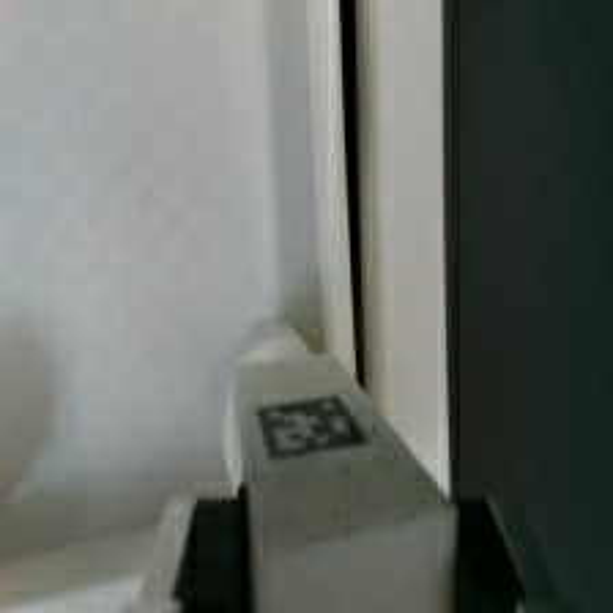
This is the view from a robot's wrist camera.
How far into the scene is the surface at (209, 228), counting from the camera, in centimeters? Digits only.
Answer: 15
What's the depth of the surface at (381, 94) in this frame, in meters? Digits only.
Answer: 0.13
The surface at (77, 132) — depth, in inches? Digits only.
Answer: 6
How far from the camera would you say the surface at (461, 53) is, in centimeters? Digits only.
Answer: 16
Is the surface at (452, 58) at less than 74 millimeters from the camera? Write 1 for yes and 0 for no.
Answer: 0
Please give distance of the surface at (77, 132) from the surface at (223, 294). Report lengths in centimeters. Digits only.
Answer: 6
